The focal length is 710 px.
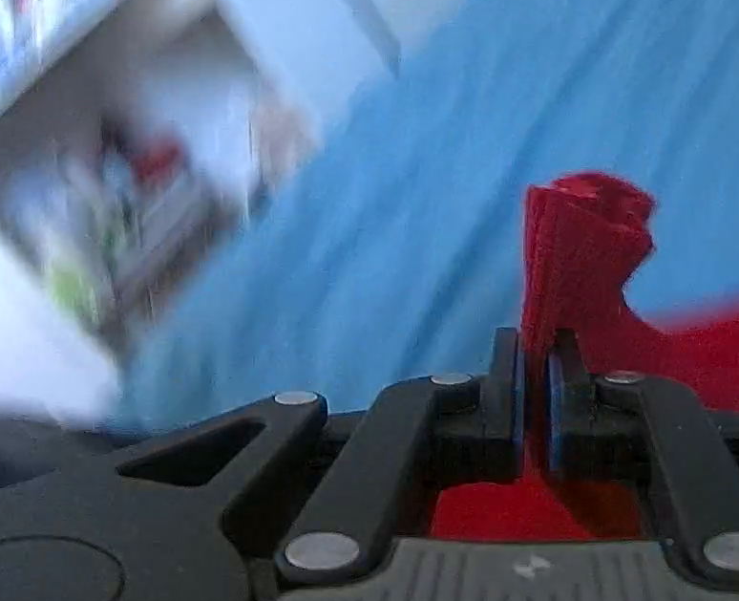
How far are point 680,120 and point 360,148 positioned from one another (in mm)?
350

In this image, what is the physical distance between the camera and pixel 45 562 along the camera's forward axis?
0.06m

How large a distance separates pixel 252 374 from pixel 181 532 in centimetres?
46.4

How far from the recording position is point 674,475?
6.9 centimetres

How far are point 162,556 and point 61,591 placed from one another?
0.035 feet

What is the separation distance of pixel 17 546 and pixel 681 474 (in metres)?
0.07

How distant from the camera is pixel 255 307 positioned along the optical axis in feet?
1.94

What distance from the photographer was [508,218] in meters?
0.46

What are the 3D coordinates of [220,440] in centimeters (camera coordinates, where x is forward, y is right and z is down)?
(8.9, -2.0, 1.8)

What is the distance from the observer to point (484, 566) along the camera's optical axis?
0.199ft

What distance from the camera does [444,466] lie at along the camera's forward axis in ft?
0.31

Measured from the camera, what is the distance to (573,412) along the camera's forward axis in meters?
0.10

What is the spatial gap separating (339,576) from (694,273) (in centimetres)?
32.2

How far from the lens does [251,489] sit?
0.08 m

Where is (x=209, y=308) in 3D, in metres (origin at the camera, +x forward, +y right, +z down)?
(0.637, -0.146, 0.009)

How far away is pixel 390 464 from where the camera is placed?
79mm

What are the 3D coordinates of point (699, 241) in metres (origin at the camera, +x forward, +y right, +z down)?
(0.348, 0.174, -0.029)
